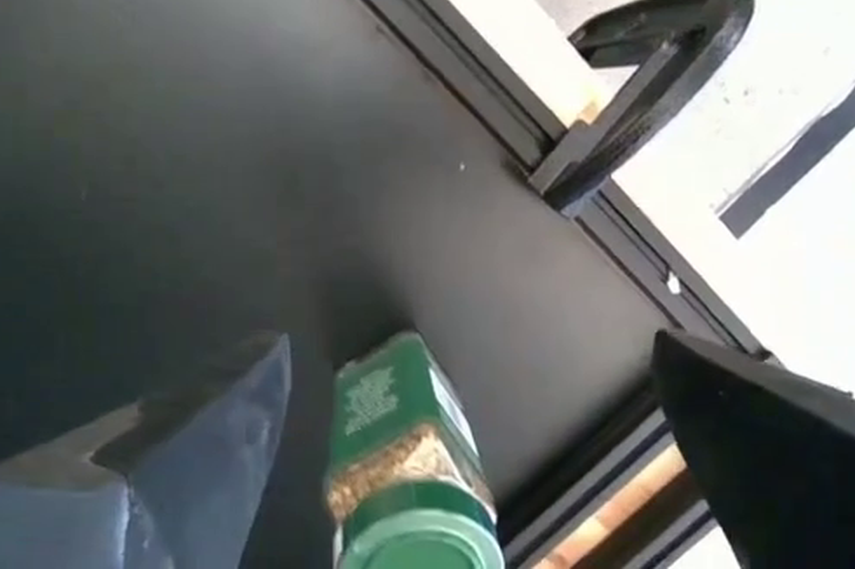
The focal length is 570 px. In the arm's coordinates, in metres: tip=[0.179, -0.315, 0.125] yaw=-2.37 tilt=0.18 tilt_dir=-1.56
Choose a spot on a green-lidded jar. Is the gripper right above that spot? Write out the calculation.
Green-lidded jar: at (406, 482)
Where the gripper would land: (411, 238)
Gap right in the picture ≈ -0.010 m
Gap up in the picture ≈ -0.052 m
Picture right, in the arm's axes = (cos(yaw), sin(yaw)) = (cos(-2.37), sin(-2.37)) = (-0.717, -0.697)
Picture up, in the arm's axes = (-sin(yaw), cos(yaw)) = (0.697, -0.717)
Move = gap right × picture right + gap up × picture up = -0.010 × (-0.717, -0.697) + (-0.052) × (0.697, -0.717) = (-0.029, 0.044) m
Target = tip + move = (0.179, -0.315) + (-0.029, 0.044) = (0.150, -0.271) m
Distance to move = √((-0.029)² + 0.044²) = 0.053 m
Lined up (within 0.02 m)? 0.053 ≥ 0.02, so no
